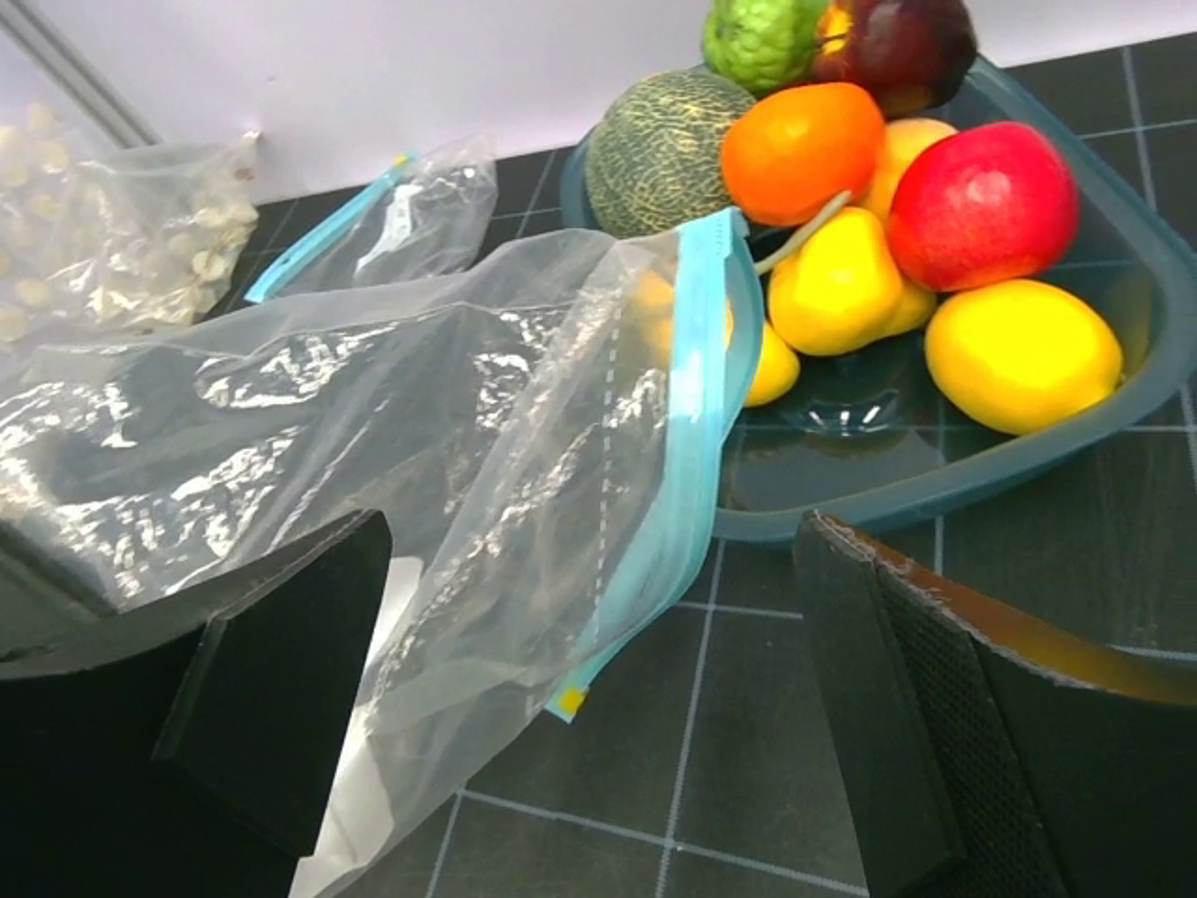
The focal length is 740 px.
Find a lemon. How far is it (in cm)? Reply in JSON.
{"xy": [1020, 354], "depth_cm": 31.4}
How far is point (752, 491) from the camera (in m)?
0.393
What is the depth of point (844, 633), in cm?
12.3
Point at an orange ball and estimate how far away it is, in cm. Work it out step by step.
Position in the image: (805, 148)
Edges: (726, 186), (881, 116)
Size in pixels = sqrt((881 - 726)^2 + (186 - 116)^2) = 170 px
Physical size ≈ 8.0 cm
Depth = focal length * physical size / size in pixels = 740 * 8.0 / 170 = 34.8 cm
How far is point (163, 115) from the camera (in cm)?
76.4
